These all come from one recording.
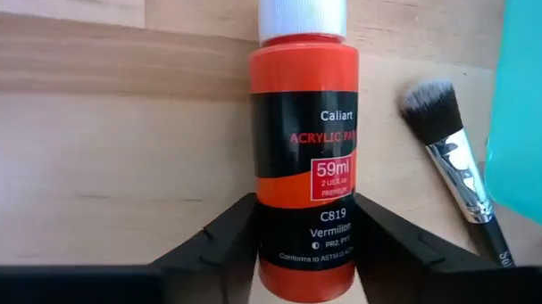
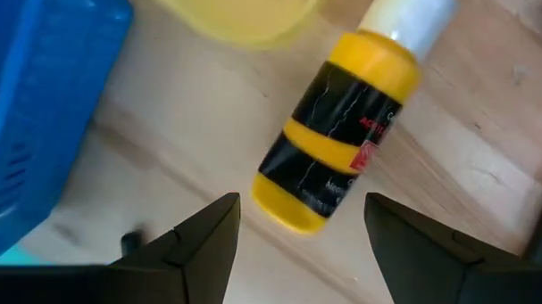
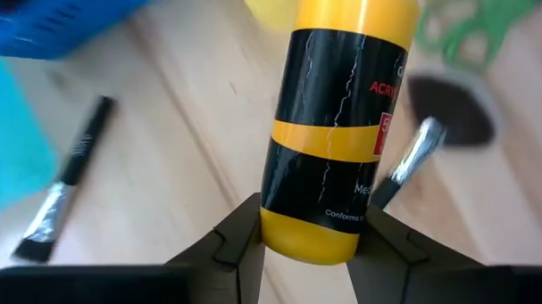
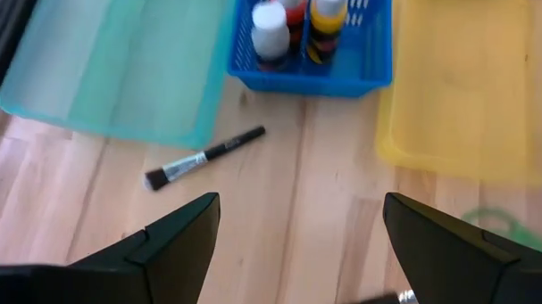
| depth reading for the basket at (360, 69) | 32 cm |
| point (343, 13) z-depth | 25 cm |
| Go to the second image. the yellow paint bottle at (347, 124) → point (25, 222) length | 15 cm |
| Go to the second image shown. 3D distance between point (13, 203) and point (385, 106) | 15 cm |
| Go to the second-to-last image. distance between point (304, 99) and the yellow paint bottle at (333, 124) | 1 cm |
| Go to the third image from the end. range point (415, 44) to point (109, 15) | 11 cm |
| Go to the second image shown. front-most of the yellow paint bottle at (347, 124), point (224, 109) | the yellow paint bottle at (347, 124) |
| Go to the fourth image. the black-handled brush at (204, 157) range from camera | 30 cm |
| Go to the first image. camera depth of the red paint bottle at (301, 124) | 8 cm |
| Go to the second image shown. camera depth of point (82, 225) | 17 cm |
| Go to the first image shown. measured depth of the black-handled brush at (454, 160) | 12 cm |
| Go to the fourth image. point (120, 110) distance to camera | 33 cm |
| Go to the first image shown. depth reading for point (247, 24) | 10 cm |
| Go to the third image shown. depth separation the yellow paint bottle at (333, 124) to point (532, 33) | 12 cm |
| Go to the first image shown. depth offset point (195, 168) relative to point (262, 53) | 2 cm |
